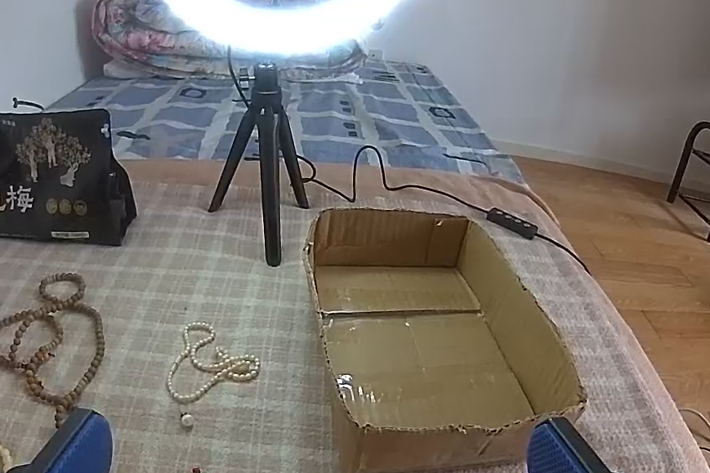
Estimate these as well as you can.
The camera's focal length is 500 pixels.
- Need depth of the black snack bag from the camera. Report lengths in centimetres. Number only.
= 49
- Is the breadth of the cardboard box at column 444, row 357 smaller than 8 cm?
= no
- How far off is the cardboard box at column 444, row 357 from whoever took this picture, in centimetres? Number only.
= 40
